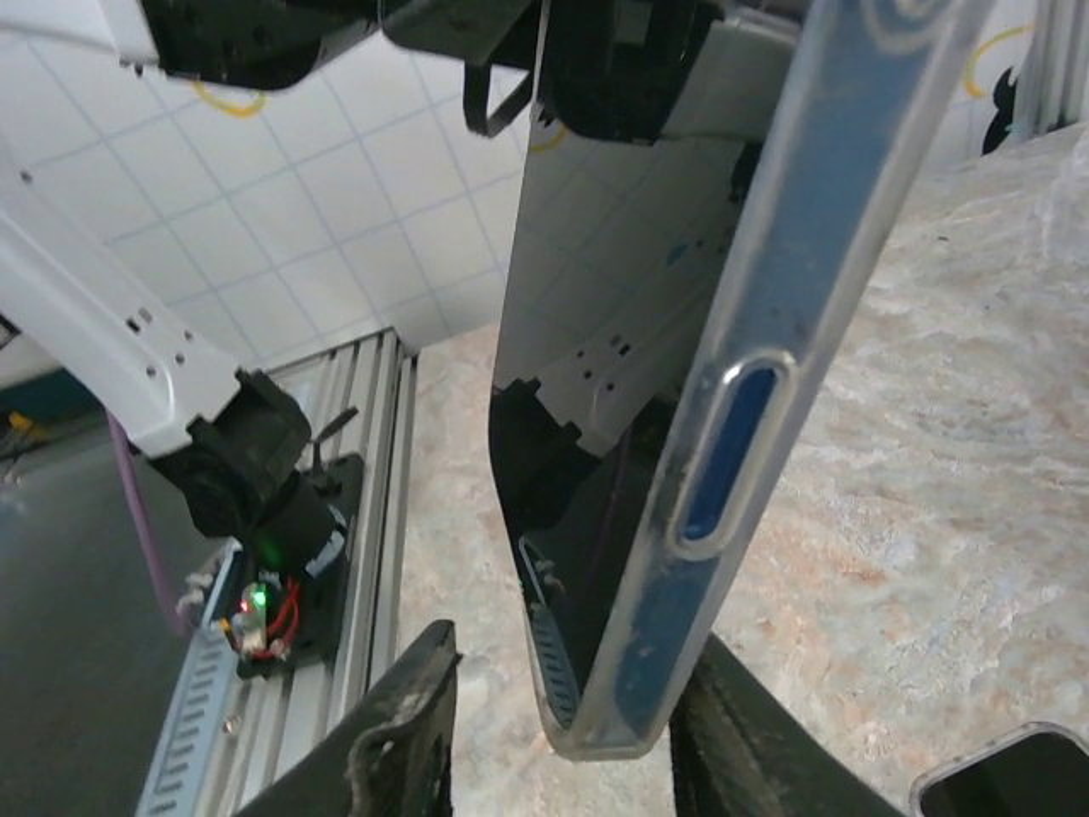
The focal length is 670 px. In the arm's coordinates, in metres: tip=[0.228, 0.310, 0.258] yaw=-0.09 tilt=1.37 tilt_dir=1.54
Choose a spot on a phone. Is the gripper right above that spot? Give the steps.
Phone: pixel (1030, 773)
Going straight down, the gripper lands: below the image
Error right in the image ~ 0.120 m
Error up in the image ~ 0.065 m
Image right, in the arm's axes = (cos(yaw), sin(yaw)) = (cos(-0.09), sin(-0.09)) = (0.996, -0.090)
Image up, in the arm's axes = (-sin(yaw), cos(yaw)) = (0.090, 0.996)
Move = error right * image right + error up * image up = 0.120 * (0.996, -0.090) + 0.065 * (0.090, 0.996) = (0.125, 0.054) m
Goal = tip + move = (0.228, 0.310) + (0.125, 0.054) = (0.353, 0.364) m
Length of the move = sqrt(0.125**2 + 0.054**2) = 0.136 m
Lined up (within 0.02 m)? 0.136 >= 0.02, so no
